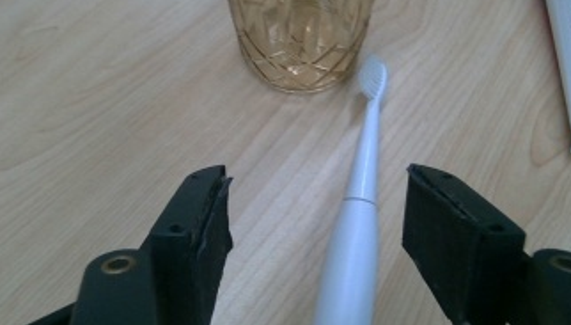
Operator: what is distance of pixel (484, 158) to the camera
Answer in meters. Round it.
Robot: Maybe 0.20 meters.
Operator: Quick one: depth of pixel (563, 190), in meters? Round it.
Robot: Depth: 0.20 meters.
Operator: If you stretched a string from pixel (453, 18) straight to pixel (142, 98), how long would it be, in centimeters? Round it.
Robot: ~19 centimeters
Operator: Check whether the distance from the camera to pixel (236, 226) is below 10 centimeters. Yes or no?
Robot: No.
